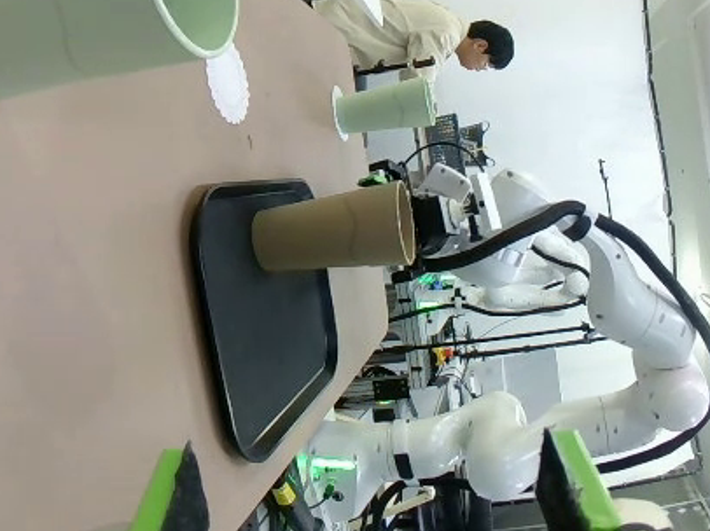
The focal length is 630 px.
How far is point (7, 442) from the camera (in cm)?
28.4
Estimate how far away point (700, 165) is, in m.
3.902
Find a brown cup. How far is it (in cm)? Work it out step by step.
Position in the image: (361, 226)
Opposite edges: (327, 198), (338, 265)
Span in pixels = √((338 - 327)² + (265 - 198)²) = 68 px
Actual span ≈ 6.7 cm
Depth = focal length · actual span / span in pixels = 630 · 6.7 / 68 = 62.1 cm
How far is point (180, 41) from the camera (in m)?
0.215
